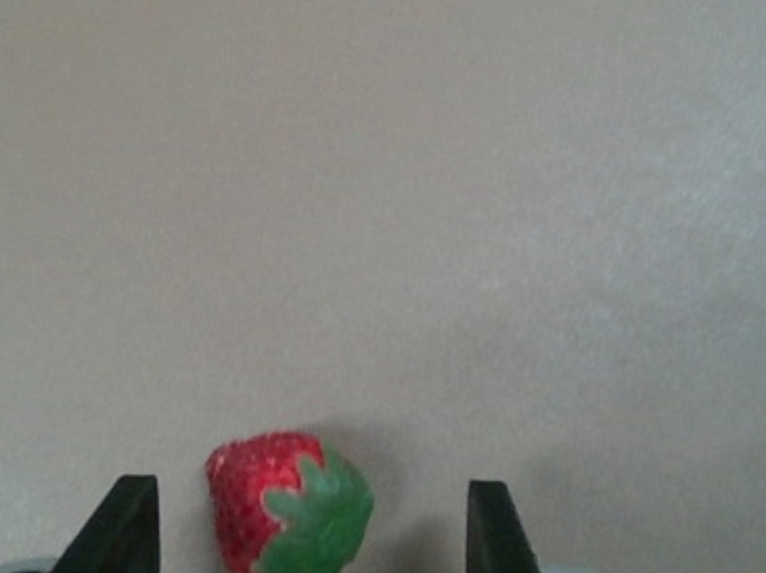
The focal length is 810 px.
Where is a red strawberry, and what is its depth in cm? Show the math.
Pixel: (294, 502)
Edges: (216, 532), (371, 496)
Span in the image = sqrt((371 - 216)**2 + (532 - 496)**2) = 159 px
Real span ~ 3.1 cm
Distance from the camera = focal length * real span / span in the image = 810 * 3.1 / 159 = 15.8 cm
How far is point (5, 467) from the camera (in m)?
0.182
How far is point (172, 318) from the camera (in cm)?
19.2
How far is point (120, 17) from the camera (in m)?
0.215
